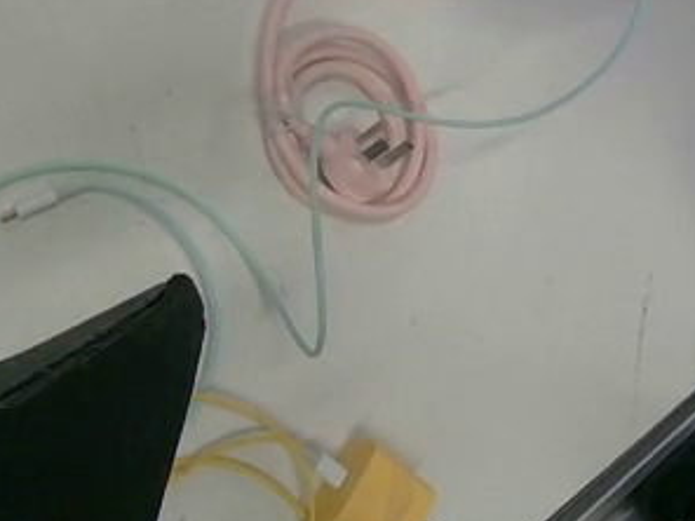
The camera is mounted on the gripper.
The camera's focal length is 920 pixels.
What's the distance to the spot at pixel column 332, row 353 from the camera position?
451 millimetres
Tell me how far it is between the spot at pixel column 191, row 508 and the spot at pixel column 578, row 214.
282 millimetres
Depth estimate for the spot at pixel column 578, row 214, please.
551 millimetres
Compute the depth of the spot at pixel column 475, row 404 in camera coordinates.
494 millimetres
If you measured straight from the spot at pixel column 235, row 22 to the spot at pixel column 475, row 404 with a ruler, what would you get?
231 millimetres
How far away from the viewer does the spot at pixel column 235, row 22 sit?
442 millimetres
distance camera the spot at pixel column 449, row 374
487 millimetres
